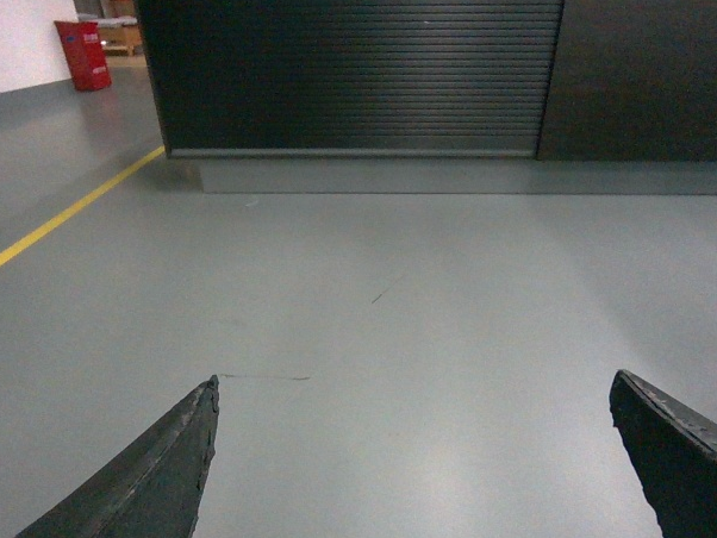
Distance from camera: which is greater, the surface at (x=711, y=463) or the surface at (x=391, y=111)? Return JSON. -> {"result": "surface at (x=391, y=111)"}
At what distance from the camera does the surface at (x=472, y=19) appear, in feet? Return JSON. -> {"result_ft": 4.9}
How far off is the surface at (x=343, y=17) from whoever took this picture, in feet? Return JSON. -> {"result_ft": 5.0}
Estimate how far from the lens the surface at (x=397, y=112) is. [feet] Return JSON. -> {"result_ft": 5.4}
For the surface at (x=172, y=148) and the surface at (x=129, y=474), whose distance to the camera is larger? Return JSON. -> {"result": "surface at (x=172, y=148)"}
